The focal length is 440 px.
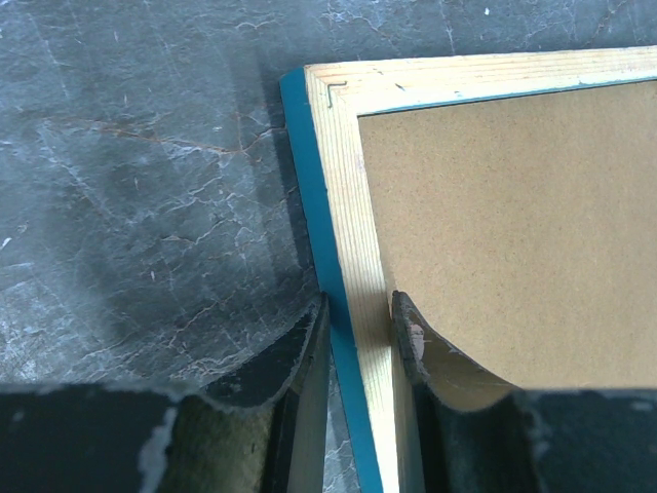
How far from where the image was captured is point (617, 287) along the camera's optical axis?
0.217 metres

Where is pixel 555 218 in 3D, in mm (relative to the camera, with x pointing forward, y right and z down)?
(191, 103, -13)

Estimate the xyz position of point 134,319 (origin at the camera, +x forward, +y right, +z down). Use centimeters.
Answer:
(12.9, -5.4, 2.1)

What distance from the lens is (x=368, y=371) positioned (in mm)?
144

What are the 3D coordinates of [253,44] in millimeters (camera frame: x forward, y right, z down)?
(136, -22, -61)

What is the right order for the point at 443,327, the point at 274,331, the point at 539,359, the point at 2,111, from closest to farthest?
the point at 2,111, the point at 274,331, the point at 443,327, the point at 539,359

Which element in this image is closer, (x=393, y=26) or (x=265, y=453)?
(x=265, y=453)

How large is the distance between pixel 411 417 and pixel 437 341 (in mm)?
19

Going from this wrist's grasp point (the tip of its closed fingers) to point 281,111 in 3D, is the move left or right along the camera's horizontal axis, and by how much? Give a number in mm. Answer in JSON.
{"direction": "left", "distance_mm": 25}

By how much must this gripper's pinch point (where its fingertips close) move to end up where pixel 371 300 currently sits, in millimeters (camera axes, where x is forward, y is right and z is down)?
(-7, 3, -2)

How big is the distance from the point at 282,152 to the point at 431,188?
0.183 ft

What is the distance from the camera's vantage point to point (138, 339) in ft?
0.425

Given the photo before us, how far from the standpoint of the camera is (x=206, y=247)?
0.444ft

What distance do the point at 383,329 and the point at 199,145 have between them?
80 mm

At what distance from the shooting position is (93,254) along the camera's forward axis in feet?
0.403

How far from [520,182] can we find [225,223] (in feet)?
0.398

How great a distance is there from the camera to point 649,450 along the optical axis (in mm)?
29

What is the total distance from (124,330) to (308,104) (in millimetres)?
82

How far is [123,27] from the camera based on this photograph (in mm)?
121

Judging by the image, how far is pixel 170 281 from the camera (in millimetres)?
132

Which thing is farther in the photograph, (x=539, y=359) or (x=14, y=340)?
(x=539, y=359)

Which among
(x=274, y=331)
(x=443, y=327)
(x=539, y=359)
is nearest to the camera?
(x=274, y=331)

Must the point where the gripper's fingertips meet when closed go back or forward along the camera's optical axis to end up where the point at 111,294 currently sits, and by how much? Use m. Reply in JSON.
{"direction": "back", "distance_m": 0.023}

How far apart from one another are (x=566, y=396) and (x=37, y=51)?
13.4 cm

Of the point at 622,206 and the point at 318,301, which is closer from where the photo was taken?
the point at 318,301

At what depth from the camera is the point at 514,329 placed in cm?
18.6

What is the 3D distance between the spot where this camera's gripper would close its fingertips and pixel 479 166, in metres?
0.073
